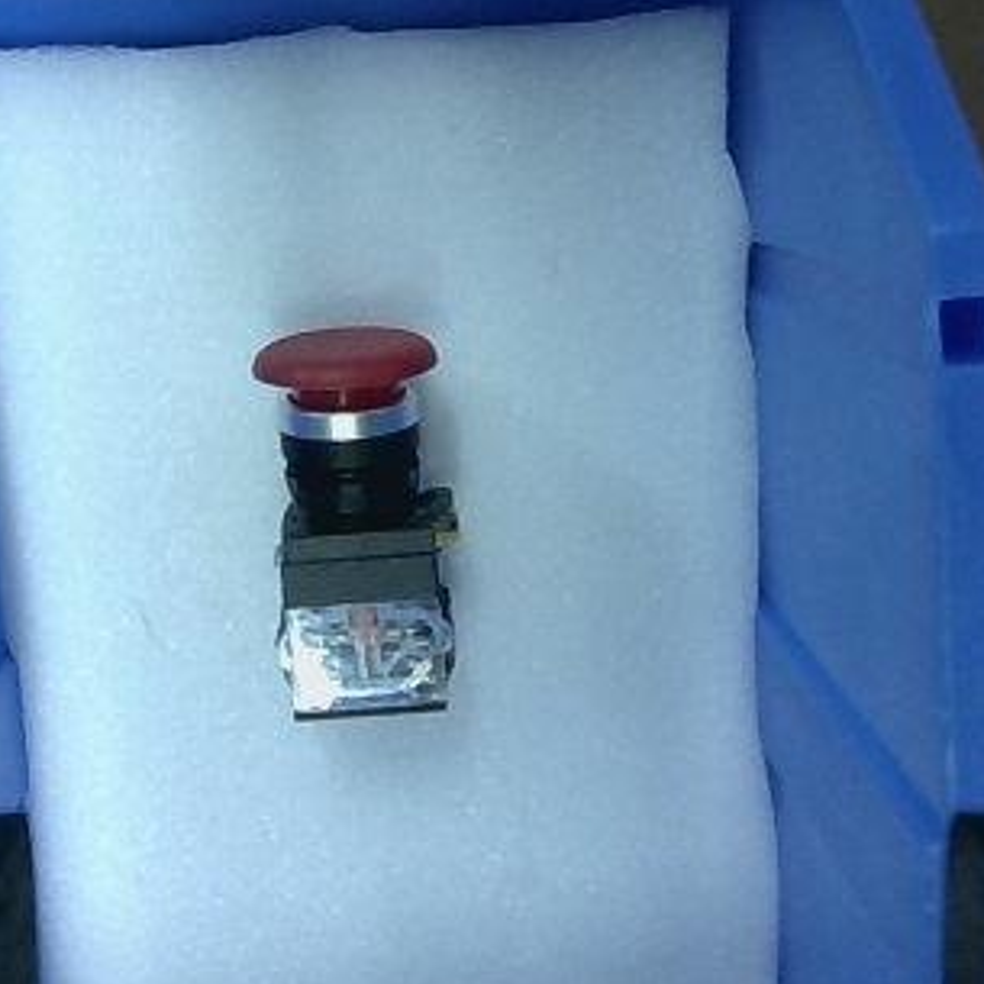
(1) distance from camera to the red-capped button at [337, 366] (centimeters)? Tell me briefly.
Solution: The red-capped button at [337, 366] lies at roughly 29.7 centimetres from the camera.
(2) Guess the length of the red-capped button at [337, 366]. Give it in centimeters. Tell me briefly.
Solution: At full length, the red-capped button at [337, 366] measures close to 3.6 centimetres.
